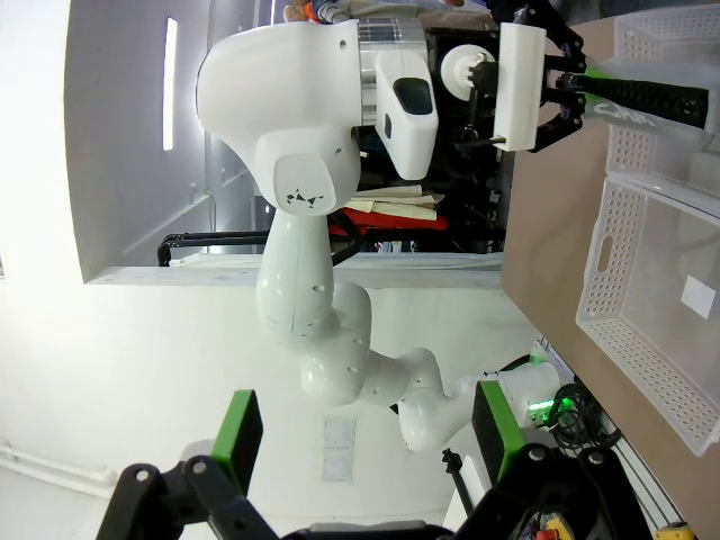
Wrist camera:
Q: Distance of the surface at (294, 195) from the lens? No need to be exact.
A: 0.33 m.
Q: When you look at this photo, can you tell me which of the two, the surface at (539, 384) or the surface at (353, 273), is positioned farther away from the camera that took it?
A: The surface at (353, 273).
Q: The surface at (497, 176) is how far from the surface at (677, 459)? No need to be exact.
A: 2.69 m.
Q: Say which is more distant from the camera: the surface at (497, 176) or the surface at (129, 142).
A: The surface at (497, 176).
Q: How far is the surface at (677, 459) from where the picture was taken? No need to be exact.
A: 0.36 m.
